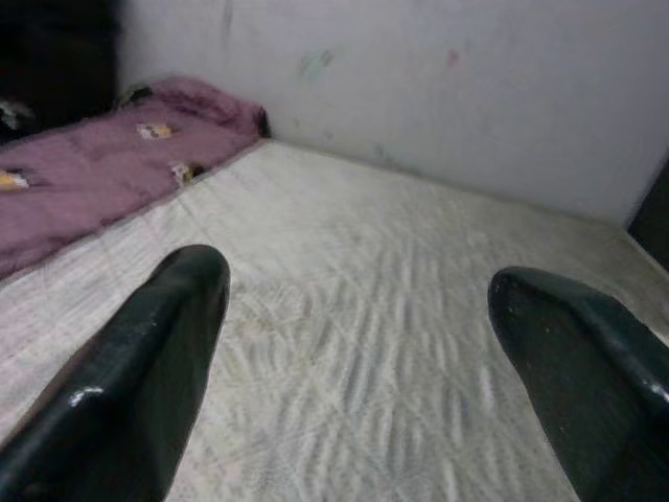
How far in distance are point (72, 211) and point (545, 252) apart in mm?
1087

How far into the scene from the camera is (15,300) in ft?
1.98

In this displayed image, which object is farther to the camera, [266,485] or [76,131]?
[76,131]

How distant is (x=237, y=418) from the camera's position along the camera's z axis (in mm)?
502

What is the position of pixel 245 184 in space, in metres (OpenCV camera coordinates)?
(-0.238, -0.171, 1.104)

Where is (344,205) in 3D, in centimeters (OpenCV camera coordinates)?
(2.0, -11.7, 111.0)

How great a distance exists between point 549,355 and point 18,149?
4.057 feet

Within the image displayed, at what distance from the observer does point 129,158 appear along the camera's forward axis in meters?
1.05

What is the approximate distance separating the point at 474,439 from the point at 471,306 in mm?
313

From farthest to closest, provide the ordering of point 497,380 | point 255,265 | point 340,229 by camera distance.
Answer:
point 340,229 → point 255,265 → point 497,380

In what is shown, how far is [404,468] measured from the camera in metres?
0.49

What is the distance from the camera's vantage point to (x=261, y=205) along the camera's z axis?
1018 mm

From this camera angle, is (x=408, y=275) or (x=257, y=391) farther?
(x=408, y=275)

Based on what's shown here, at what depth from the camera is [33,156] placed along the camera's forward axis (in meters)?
0.98

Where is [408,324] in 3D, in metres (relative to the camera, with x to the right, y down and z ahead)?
(0.121, 0.127, 0.723)

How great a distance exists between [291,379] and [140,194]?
22.72 inches

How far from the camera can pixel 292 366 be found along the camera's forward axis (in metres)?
0.59

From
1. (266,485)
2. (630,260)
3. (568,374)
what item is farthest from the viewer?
(630,260)

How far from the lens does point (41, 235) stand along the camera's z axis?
0.71 metres

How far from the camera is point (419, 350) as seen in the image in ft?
2.20

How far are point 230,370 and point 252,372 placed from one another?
2.9 centimetres

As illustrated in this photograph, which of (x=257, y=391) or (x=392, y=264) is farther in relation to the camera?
(x=392, y=264)

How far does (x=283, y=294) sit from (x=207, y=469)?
329 millimetres
